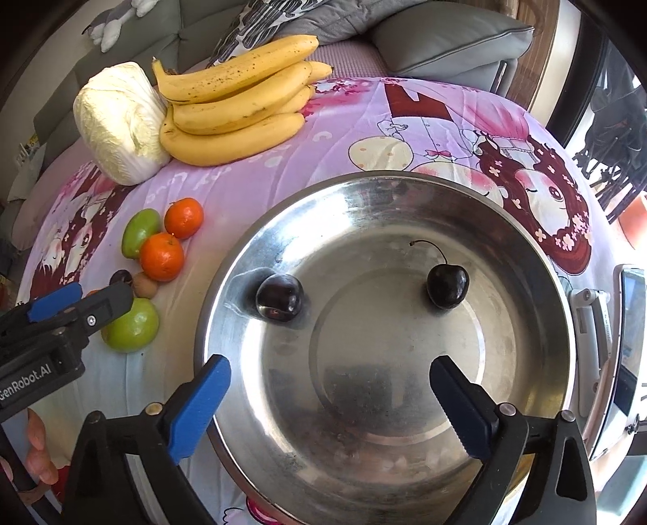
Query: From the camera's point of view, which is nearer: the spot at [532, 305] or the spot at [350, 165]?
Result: The spot at [532, 305].
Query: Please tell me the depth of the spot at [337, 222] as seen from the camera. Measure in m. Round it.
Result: 0.17 metres.
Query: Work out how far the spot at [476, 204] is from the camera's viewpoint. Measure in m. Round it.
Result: 0.14 metres.
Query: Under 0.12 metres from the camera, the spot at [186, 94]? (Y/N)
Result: N.
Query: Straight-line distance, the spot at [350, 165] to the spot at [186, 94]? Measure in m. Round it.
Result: 0.19 metres.
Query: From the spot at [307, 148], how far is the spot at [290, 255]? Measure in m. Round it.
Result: 0.12 metres.
